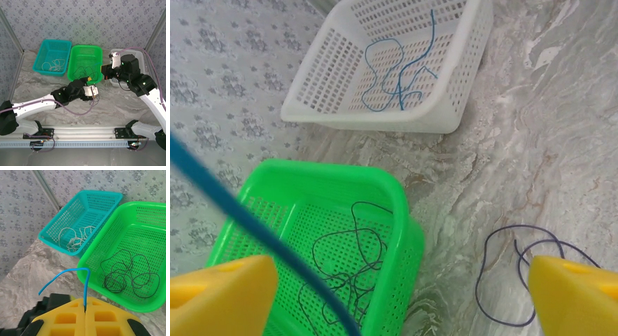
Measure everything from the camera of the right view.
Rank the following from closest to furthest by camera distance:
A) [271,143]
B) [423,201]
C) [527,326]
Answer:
1. [527,326]
2. [423,201]
3. [271,143]

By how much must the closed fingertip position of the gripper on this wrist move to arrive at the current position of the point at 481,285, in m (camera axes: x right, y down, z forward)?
(0.082, 0.082, 0.178)

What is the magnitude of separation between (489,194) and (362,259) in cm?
18.8

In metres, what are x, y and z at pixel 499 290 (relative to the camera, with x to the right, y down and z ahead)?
(0.098, 0.116, 0.259)

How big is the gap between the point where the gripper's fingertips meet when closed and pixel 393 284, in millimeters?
156

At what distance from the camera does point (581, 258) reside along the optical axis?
0.756ft

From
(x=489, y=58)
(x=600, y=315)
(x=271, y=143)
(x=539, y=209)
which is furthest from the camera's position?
(x=271, y=143)

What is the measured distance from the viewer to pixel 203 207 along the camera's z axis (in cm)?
50.4

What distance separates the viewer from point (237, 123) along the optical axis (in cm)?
55.1

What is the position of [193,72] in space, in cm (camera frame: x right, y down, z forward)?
(-37.2, -17.7, 49.6)

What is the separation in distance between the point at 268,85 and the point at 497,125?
502 millimetres

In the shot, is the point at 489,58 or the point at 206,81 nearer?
the point at 489,58

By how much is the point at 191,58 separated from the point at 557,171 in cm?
61.2

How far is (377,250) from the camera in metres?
0.36

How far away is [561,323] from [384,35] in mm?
552

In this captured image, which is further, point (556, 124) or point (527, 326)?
point (556, 124)

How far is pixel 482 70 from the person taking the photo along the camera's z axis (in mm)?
378

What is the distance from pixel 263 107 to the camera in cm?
59.0

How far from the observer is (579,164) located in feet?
0.85

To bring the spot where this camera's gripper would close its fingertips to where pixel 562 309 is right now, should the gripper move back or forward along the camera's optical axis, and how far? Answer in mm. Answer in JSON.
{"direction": "back", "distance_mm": 18}

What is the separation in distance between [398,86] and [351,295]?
32.7 centimetres

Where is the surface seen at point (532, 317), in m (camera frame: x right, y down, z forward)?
(0.117, 0.129, 0.235)

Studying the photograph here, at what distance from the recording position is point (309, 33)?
26.73 inches

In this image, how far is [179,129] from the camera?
479mm

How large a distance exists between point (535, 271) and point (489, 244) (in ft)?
0.67

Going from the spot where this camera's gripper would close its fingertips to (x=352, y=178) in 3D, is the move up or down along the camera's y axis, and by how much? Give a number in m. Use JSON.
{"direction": "up", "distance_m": 0.023}

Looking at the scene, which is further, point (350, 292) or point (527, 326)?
point (350, 292)
